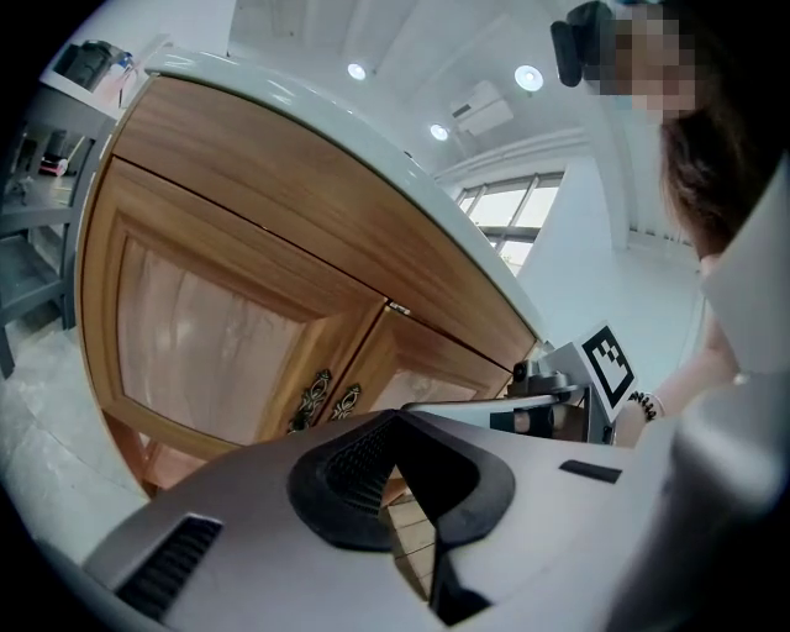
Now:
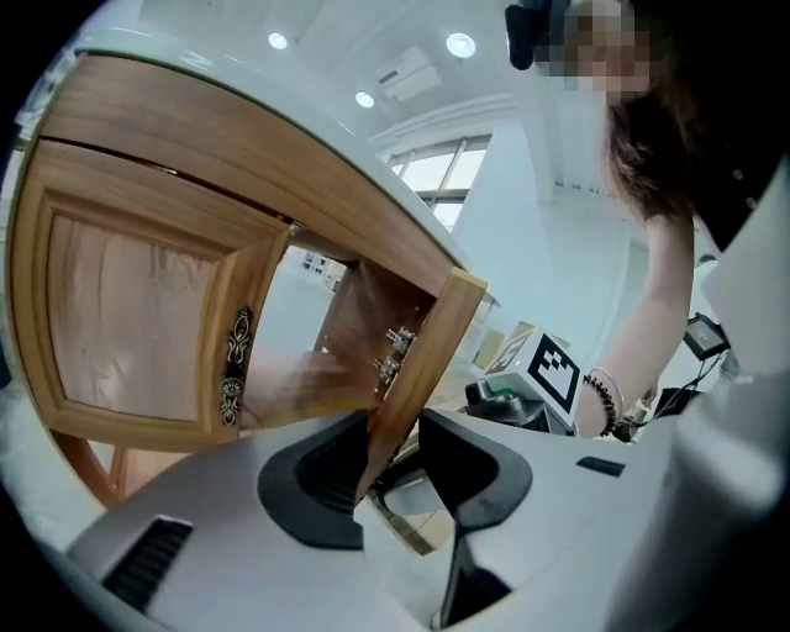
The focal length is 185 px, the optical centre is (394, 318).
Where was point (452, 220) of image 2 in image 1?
[521, 259]
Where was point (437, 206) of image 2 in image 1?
[505, 244]
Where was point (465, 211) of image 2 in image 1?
[536, 251]
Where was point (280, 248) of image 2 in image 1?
[371, 321]
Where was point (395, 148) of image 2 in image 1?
[467, 182]
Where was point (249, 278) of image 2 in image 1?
[335, 344]
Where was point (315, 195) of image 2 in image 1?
[414, 269]
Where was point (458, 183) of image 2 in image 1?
[529, 221]
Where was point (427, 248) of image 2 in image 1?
[511, 321]
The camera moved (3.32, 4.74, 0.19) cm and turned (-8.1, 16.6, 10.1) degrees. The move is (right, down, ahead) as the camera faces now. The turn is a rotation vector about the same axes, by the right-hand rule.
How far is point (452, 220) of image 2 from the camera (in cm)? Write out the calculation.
Match in image 1: (521, 259)
Lens distortion: too large to triangulate
Estimated depth ≈ 312.6 cm
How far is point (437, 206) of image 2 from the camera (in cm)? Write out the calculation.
Match in image 1: (505, 244)
Lens distortion: too large to triangulate
Estimated depth ≈ 339.0 cm
